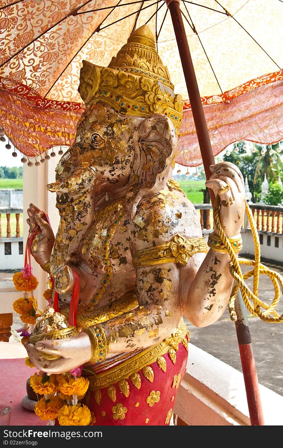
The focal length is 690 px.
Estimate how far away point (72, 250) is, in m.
1.55
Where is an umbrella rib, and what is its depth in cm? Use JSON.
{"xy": [203, 48], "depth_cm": 190.9}
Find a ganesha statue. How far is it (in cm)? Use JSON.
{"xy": [130, 243], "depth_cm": 145.3}
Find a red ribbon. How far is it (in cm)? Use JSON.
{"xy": [74, 300], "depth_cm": 143.1}
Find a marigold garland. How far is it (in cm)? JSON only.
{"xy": [74, 416], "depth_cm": 139.7}
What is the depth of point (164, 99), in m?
1.49
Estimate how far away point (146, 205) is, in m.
1.43
